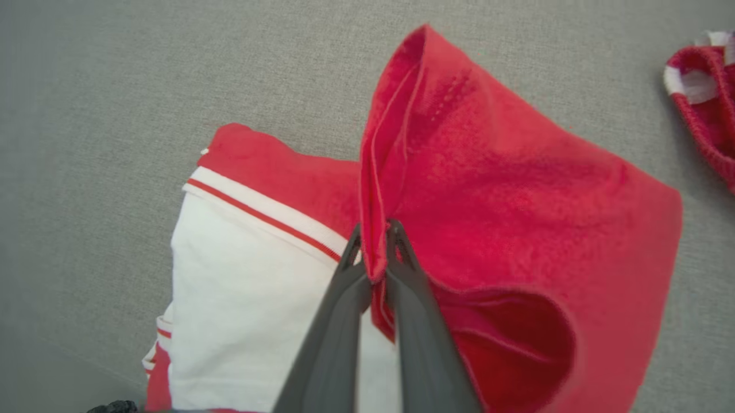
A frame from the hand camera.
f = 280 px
Operator: For my depth test, please say which of pixel [193, 260] and pixel [553, 44] is the farther object. Use a full sentence.
Robot: Between pixel [193, 260] and pixel [553, 44], the greater distance from the camera belongs to pixel [553, 44].
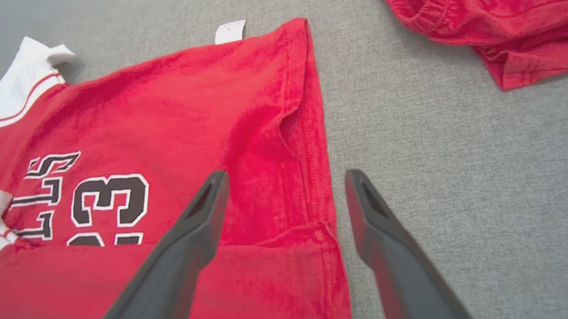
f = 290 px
Operator: For my depth test, please say which of pixel [333, 297] and pixel [49, 25] is the farther object. Use a full sentence.
Robot: Between pixel [333, 297] and pixel [49, 25], the greater distance from the camera belongs to pixel [49, 25].
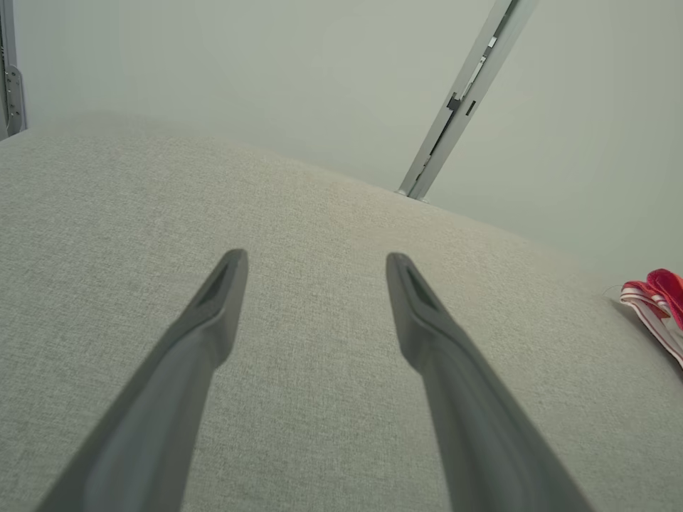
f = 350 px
Operator: For my depth test, please say which of pixel [324, 251] and pixel [394, 381] is the farther object. Use a full sentence.
Robot: Between pixel [324, 251] and pixel [394, 381], the greater distance from the camera belongs to pixel [324, 251].
